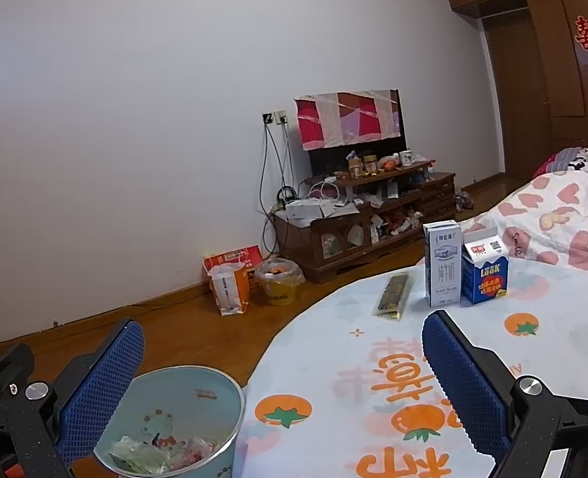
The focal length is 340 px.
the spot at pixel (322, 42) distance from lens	2336 millimetres
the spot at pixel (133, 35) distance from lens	1695 millimetres
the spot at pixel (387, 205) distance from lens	2259 millimetres
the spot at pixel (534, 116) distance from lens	3100 millimetres
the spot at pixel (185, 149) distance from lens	2005 millimetres
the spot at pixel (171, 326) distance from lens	1834 millimetres
